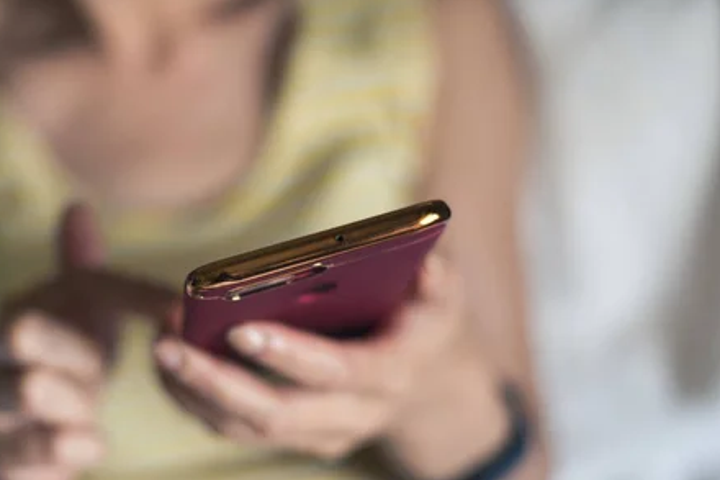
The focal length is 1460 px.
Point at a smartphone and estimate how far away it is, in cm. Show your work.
Location: (316, 277)
Edges: (185, 320), (444, 228)
Size in the image = √((444 − 185)² + (320 − 228)²) = 275 px
True size ≈ 7.2 cm
Depth = focal length × true size / size in the image = 1460 × 7.2 / 275 = 38.2 cm
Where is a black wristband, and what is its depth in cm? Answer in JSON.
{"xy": [491, 464], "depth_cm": 53.2}
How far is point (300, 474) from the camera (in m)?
0.557
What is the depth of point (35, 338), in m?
0.460
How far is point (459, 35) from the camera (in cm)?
54.5
